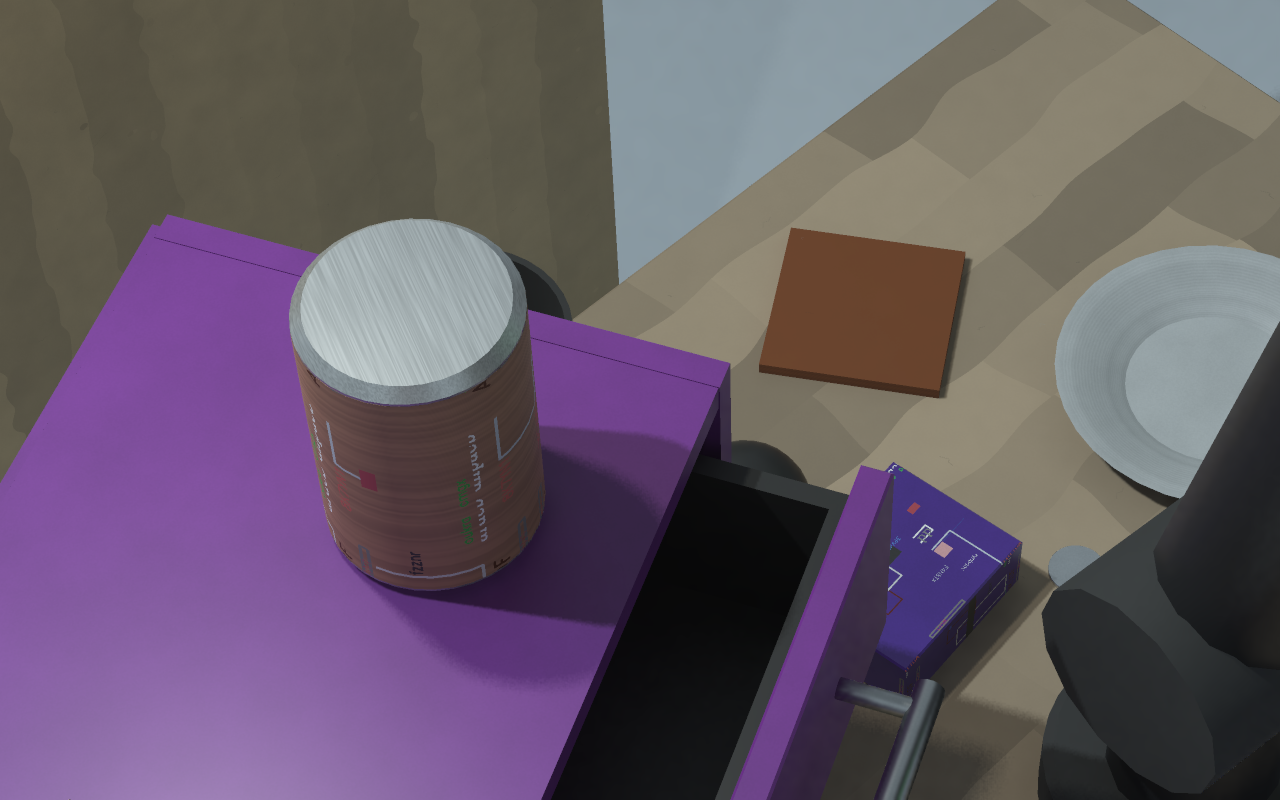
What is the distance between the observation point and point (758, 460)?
127.9cm

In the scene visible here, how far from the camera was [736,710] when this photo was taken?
3.703 ft

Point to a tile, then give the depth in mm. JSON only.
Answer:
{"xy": [863, 312], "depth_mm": 1388}

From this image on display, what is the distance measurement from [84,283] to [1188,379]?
2.162 feet

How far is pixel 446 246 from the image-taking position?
3.221 ft

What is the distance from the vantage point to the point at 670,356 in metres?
1.09

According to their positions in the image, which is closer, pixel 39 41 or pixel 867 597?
pixel 867 597

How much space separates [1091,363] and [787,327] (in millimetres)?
134

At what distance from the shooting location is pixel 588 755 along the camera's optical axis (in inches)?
44.07

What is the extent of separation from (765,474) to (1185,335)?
0.34 meters

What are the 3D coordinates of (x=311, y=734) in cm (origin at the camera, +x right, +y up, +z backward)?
(-10.5, -10.7, -100.4)

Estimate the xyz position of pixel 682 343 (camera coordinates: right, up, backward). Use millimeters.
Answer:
(19, 25, -1388)

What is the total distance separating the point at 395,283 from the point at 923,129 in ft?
1.76

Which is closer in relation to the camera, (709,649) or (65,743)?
(65,743)

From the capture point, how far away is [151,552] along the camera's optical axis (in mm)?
1049

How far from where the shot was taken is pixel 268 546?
1049mm

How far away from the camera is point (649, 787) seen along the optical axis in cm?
111.1

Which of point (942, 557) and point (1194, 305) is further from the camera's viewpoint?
point (1194, 305)
